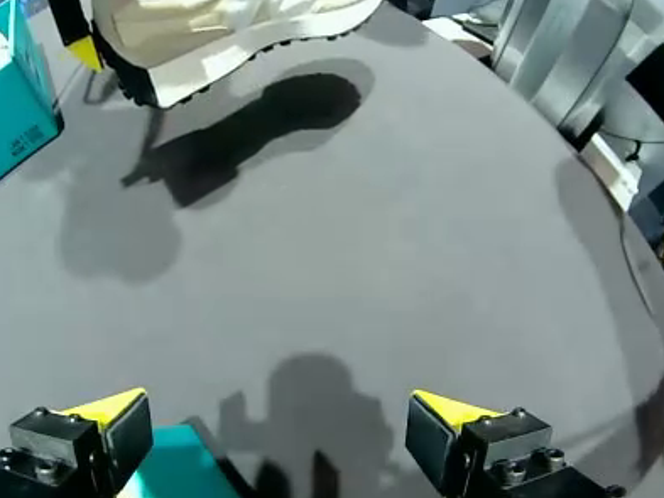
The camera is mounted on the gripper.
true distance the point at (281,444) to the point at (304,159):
10.9 inches
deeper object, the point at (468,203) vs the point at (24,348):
the point at (468,203)
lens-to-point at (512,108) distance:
18.2 inches
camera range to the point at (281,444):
9.8 inches
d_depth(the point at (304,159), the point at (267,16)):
5.6 inches
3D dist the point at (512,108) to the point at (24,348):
27.0 inches
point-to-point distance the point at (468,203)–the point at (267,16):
10.8 inches
